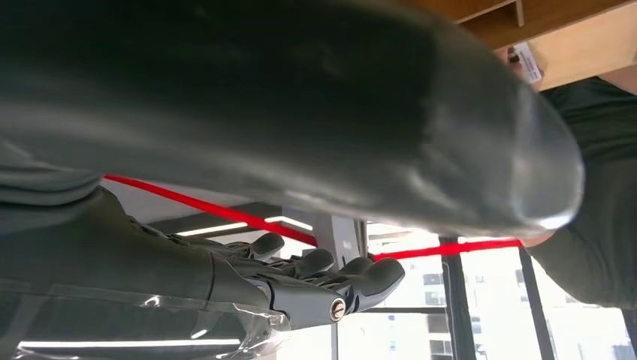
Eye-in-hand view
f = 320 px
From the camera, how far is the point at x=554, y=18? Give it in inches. 9.2in.
